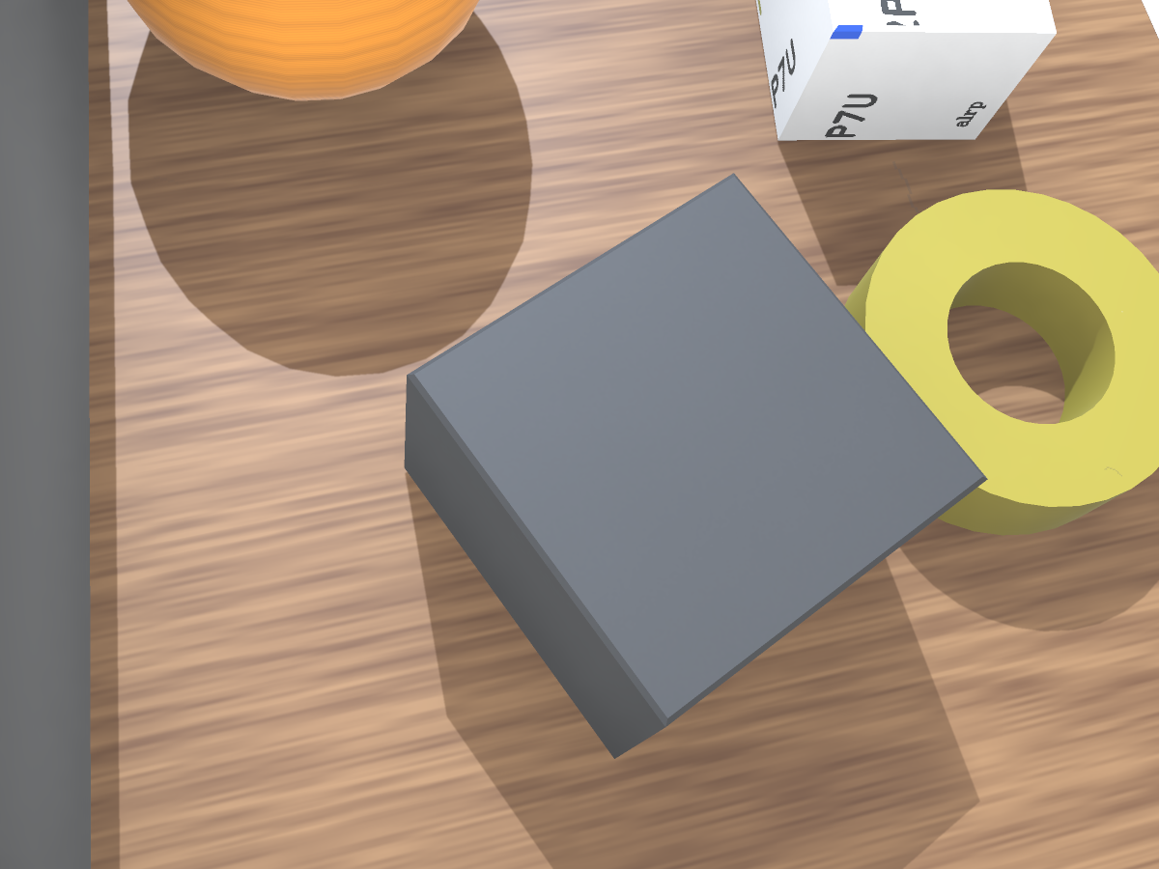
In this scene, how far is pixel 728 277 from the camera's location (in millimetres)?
202

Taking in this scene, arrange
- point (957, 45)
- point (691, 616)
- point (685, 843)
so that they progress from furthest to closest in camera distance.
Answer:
1. point (957, 45)
2. point (685, 843)
3. point (691, 616)

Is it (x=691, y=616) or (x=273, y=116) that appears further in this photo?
(x=273, y=116)

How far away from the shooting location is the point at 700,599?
18.4 cm

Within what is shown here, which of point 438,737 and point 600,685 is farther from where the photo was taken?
point 438,737

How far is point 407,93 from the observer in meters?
0.258

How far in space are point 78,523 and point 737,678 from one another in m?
0.114

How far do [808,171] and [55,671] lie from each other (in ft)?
0.553

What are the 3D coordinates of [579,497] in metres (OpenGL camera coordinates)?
(0.000, -0.009, -0.187)

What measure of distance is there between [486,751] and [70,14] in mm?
151

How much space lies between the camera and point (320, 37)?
0.213 metres

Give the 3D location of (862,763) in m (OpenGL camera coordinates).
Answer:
(0.049, -0.057, -0.226)

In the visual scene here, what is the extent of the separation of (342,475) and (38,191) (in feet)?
0.222

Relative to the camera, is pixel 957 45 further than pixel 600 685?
Yes

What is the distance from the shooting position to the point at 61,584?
0.198m

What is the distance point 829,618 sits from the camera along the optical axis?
234 millimetres

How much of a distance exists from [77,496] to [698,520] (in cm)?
10.3

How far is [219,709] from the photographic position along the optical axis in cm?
21.5

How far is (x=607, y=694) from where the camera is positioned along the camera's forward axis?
197 mm

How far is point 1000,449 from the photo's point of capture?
228mm

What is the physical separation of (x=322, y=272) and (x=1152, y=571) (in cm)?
16.6

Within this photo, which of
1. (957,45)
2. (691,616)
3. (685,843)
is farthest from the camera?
(957,45)

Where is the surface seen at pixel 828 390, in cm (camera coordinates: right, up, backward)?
(3.8, 0.7, -19.8)
